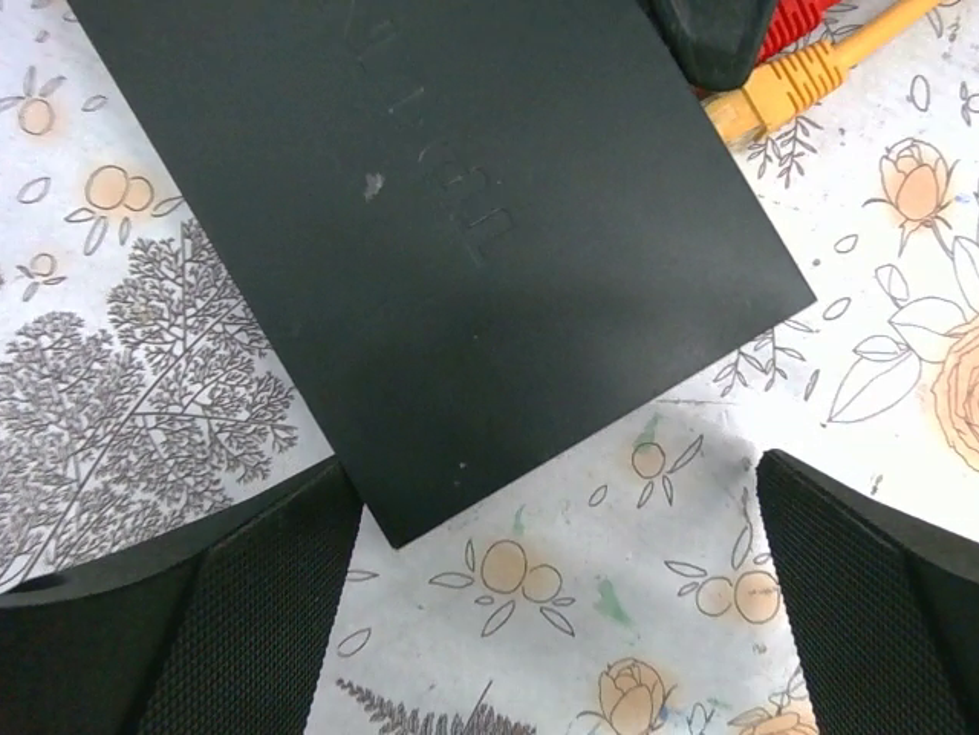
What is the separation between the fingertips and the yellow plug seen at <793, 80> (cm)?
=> 9.6 cm
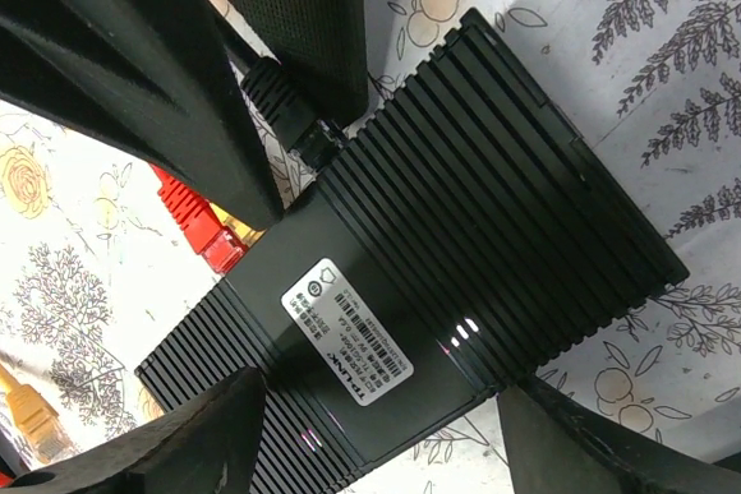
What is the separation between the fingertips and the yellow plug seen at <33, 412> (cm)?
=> 15.5 cm
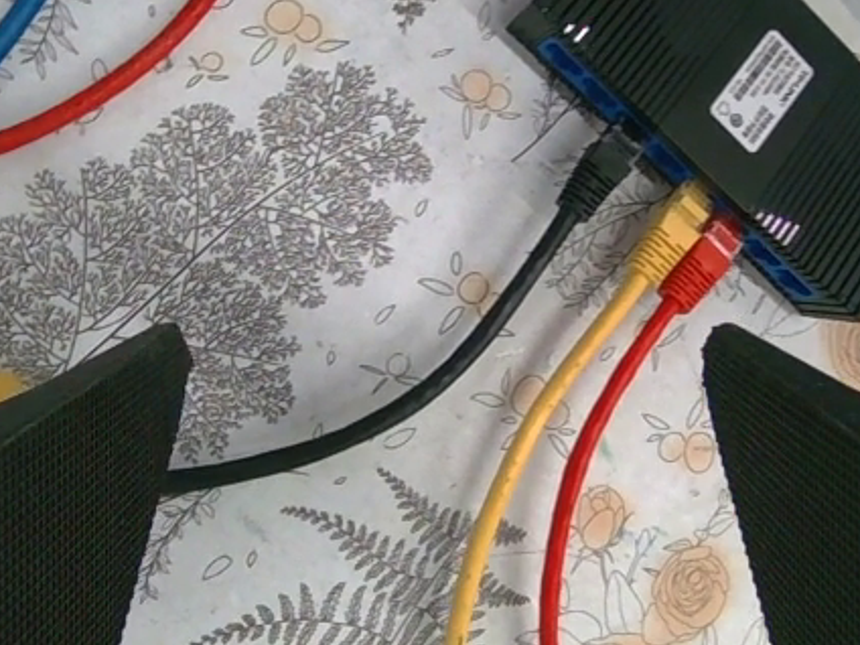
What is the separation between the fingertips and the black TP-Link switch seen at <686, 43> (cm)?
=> 14.6 cm
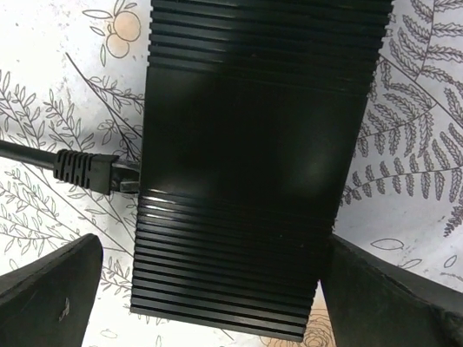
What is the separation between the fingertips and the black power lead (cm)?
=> 5.2 cm
